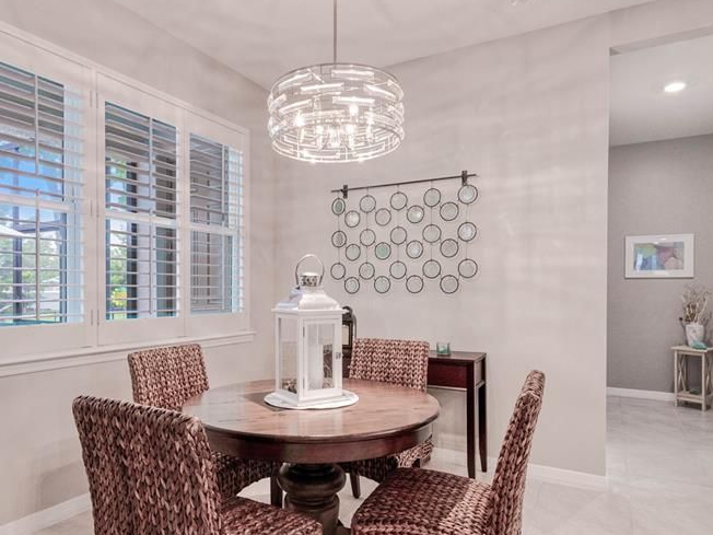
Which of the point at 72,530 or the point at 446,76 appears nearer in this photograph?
the point at 72,530

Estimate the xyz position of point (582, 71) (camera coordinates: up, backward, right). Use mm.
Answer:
(1185, -3344, 1367)

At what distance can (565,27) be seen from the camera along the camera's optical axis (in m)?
3.41

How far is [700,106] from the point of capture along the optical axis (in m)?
4.80

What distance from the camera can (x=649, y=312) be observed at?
227 inches

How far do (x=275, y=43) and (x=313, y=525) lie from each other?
306cm

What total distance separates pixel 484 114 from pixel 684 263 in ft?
11.1

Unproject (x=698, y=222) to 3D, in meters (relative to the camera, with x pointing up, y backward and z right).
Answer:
(0.43, -5.57, 3.48)

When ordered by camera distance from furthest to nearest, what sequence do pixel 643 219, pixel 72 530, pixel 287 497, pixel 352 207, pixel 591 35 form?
pixel 643 219 > pixel 352 207 > pixel 591 35 > pixel 72 530 > pixel 287 497

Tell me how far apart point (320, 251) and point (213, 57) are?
63.4 inches

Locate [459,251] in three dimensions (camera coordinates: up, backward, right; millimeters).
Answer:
(101, -3636, 707)

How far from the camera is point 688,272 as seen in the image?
5588 mm

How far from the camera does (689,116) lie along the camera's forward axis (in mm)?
5052

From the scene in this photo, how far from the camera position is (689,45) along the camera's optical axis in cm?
367

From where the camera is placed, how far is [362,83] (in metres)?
2.08

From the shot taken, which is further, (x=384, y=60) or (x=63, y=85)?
(x=384, y=60)

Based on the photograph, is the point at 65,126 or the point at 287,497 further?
the point at 65,126

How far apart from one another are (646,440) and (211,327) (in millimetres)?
3514

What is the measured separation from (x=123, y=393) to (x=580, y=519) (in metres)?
2.62

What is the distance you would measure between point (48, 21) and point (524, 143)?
2.86 m

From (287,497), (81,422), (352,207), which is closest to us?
(81,422)

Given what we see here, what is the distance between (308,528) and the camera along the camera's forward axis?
1.50 meters

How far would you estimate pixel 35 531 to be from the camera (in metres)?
2.31
